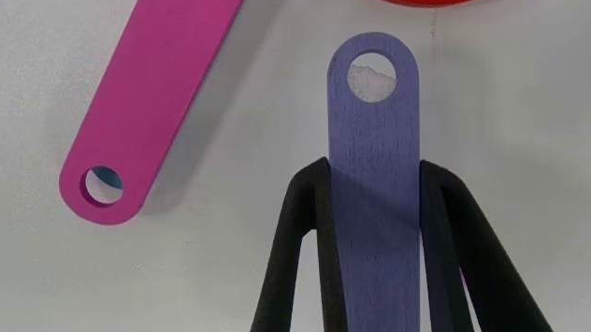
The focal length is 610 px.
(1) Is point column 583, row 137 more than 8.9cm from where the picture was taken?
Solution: Yes.
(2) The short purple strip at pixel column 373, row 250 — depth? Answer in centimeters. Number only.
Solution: 12.5
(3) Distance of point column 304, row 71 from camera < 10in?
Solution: Yes.
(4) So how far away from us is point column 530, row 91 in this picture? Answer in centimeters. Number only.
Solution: 15.1
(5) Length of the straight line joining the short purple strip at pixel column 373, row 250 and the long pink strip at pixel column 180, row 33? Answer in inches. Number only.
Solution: 2.5
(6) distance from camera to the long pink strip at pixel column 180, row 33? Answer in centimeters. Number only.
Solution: 13.8
